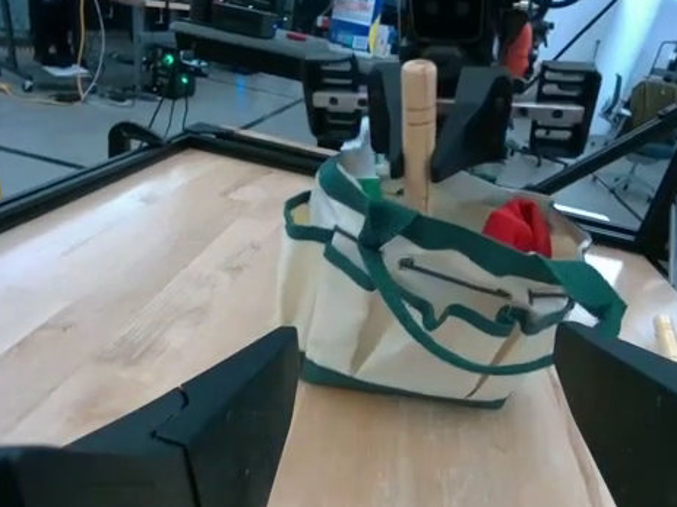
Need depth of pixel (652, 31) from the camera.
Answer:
4147 millimetres
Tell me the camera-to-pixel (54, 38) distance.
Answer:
4319 millimetres
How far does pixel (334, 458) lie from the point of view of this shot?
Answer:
280 millimetres
